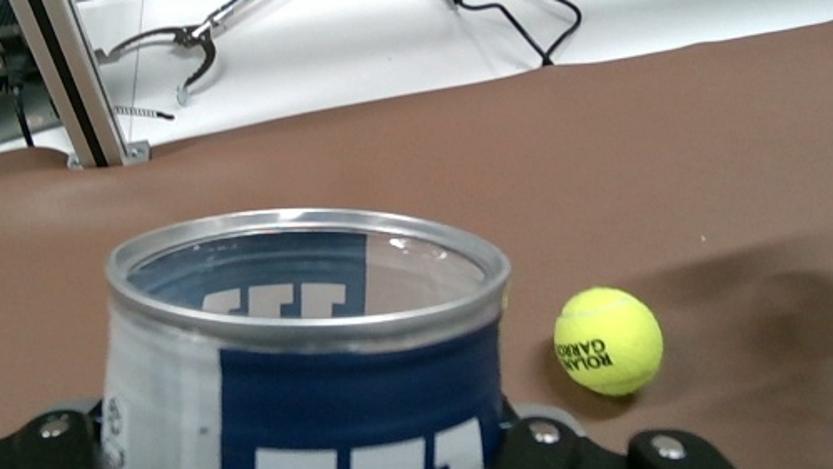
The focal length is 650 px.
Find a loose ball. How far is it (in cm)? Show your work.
Location: (608, 339)
Opposite edges: (586, 388), (632, 295)
Span in the image = sqrt((632 - 586)**2 + (388 - 295)**2) = 104 px
Physical span ~ 6.7 cm
Depth = focal length * physical span / span in the image = 650 * 6.7 / 104 = 41.9 cm
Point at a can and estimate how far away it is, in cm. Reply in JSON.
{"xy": [304, 389], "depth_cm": 8.6}
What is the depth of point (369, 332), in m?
0.088
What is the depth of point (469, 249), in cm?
14.4
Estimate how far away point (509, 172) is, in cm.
60.8
